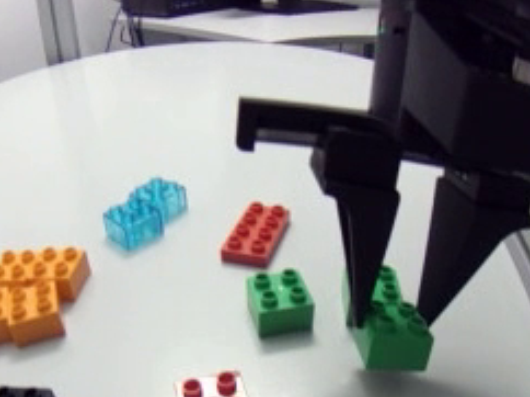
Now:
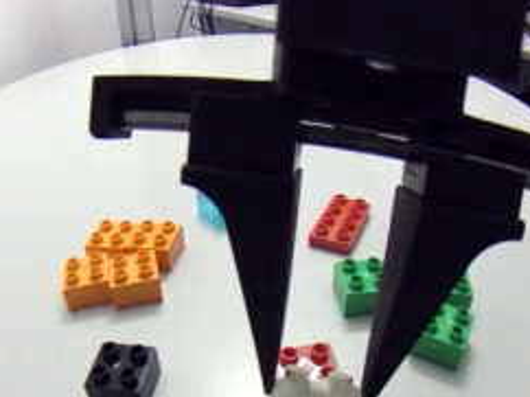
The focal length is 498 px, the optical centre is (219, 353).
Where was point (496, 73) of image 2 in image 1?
moved
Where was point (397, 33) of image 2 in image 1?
moved
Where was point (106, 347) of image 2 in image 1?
[0, 392]
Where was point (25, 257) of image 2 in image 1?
out of view
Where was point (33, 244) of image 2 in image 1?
out of view
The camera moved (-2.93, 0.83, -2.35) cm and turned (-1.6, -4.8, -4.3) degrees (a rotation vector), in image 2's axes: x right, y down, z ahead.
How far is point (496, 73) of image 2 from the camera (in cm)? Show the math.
Same point in image 1: it moved, so can't triangulate
Depth: about 6.4 cm
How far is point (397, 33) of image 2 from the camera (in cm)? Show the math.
Same point in image 1: it moved, so can't triangulate
Depth: about 6.4 cm
